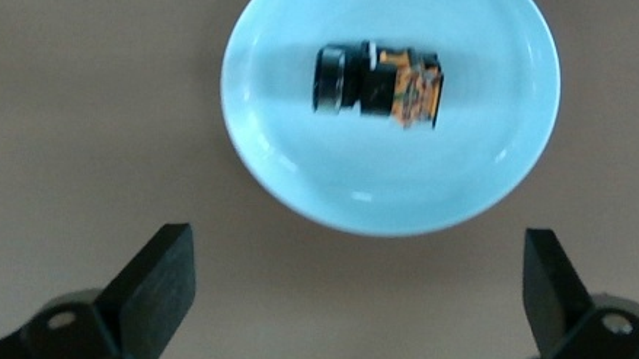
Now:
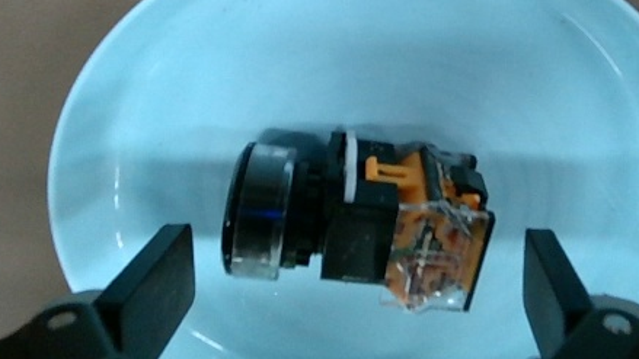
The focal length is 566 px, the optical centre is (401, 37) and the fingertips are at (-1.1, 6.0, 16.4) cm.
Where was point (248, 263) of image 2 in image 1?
[325, 103]
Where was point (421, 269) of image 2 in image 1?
[409, 105]
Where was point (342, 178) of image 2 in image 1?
[369, 59]
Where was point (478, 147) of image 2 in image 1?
[438, 49]
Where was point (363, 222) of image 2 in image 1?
[380, 79]
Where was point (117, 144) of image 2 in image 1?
[252, 54]
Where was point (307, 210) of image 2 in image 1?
[353, 75]
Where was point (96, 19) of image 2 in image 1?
out of view
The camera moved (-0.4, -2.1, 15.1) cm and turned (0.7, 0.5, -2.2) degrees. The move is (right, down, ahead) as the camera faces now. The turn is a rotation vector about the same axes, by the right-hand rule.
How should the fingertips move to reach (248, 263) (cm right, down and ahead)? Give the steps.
Same point in image 1: (325, 103)
Lens distortion: small
With the camera's turn undone = (325, 103) rotated by (-0.7, -0.5, 2.2) degrees = (317, 107)
Shift in y = 107 - 263 = -156 px
Pixels from centre = 107 - 37 = 70 px
Depth = (focal length * move down - pixels from centre * move ahead) / shift = (566 * (-2.1) - 70 * 15.1) / (-156) = (-1188.6 - 1057) / (-156) = -2245.6 / (-156) = 14.4 cm
Right of the camera = (x - centre x) * depth / focal length = (248 - 401) * 14.4 / 566 = -3.9 cm
Down from the camera = (y - centre y) * depth / focal length = (263 - 37) * 14.4 / 566 = 5.7 cm
Offset = (right, down, depth) - fingertips = (-3.9, 5.7, 14.4) - (-1.1, 6.0, 16.4) = (-2.8, -0.3, -2.0) cm
Between the fingers? maybe
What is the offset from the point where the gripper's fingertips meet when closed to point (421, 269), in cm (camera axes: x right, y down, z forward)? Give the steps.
Same point in image 1: (409, 105)
Lens distortion: small
With the camera's turn undone = (409, 105) rotated by (-0.7, -0.5, 2.2) degrees = (401, 112)
Shift in y = 112 - 269 = -157 px
Pixels from centre = 112 - 37 = 75 px
Depth = (focal length * move down - pixels from centre * move ahead) / shift = (566 * (-2.1) - 75 * 15.1) / (-157) = (-1188.6 - 1132.5) / (-157) = -2321.1 / (-157) = 14.8 cm
Right of the camera = (x - centre x) * depth / focal length = (421 - 401) * 14.8 / 566 = 0.5 cm
Down from the camera = (y - centre y) * depth / focal length = (269 - 37) * 14.8 / 566 = 6.1 cm
Offset = (right, down, depth) - fingertips = (0.5, 6.1, 14.8) - (-1.1, 6.0, 16.4) = (1.6, 0.1, -1.6) cm
Between the fingers? yes
